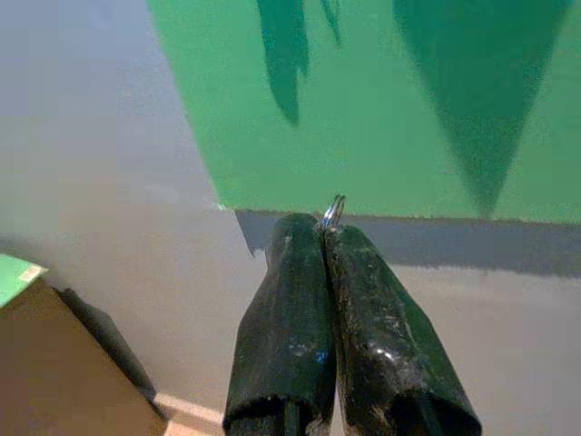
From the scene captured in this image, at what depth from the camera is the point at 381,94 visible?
0.20 m

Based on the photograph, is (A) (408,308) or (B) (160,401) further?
(B) (160,401)

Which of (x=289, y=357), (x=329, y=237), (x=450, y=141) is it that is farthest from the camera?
(x=450, y=141)

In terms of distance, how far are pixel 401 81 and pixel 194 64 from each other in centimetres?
12.8

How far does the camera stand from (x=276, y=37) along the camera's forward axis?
201 millimetres

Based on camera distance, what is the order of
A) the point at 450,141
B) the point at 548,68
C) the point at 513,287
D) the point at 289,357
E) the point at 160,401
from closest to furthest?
the point at 289,357
the point at 548,68
the point at 450,141
the point at 513,287
the point at 160,401

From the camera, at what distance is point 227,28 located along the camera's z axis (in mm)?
209

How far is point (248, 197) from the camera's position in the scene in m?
0.29

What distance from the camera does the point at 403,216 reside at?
24.9cm

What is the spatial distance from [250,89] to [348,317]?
19.2 centimetres

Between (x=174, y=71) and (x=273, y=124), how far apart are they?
0.07 meters

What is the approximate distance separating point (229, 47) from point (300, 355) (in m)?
0.20

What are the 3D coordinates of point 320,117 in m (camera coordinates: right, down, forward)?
(0.018, -0.058, 0.220)

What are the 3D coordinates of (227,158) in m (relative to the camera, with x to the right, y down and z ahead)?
(-0.046, -0.042, 0.272)

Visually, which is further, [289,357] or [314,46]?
[314,46]

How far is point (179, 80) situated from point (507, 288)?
0.28 meters

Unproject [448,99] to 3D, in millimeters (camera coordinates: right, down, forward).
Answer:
(81, -59, 186)

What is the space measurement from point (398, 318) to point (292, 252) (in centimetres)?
2.5

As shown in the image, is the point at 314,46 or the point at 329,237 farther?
the point at 314,46

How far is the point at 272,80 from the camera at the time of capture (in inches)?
8.55

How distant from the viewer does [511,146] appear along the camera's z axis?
0.618ft

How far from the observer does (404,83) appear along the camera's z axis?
0.621 ft

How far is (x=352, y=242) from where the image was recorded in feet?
0.26
